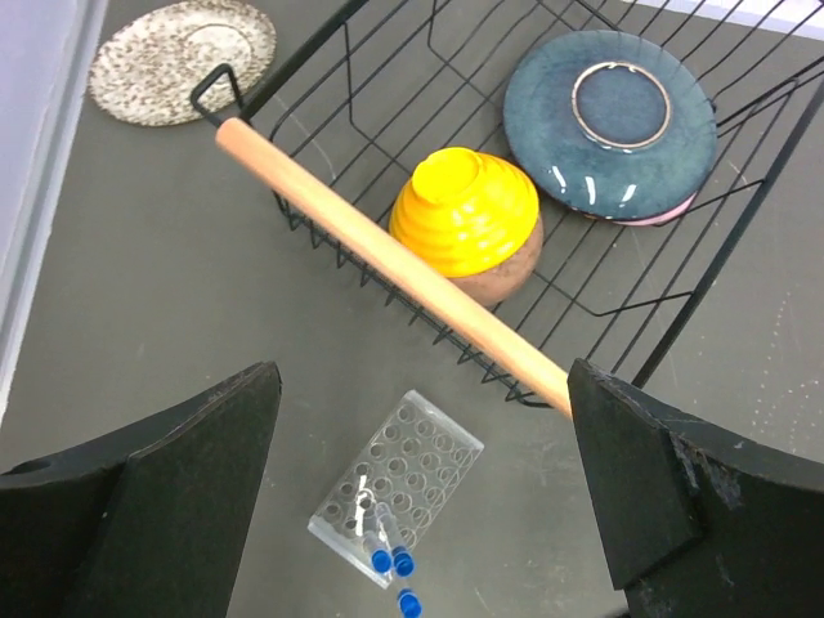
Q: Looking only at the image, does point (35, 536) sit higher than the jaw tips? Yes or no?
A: No.
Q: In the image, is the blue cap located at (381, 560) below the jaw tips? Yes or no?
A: Yes.
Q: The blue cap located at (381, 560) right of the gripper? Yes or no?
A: No.
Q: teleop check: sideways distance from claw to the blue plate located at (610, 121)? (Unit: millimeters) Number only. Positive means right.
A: 172
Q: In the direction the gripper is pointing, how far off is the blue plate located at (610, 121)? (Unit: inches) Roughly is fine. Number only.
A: 14
